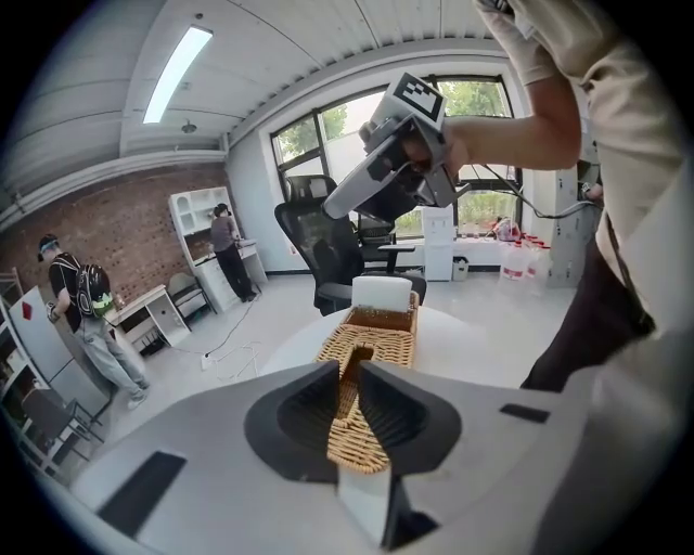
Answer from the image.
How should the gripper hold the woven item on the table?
Grip it gently by its edge so the weave isn't crushed or bent.
quick q: the surface at <236, 176> under 4m from the cam? Reply YES or NO.
YES.
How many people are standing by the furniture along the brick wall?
Two people
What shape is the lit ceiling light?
A long, narrow rectangle
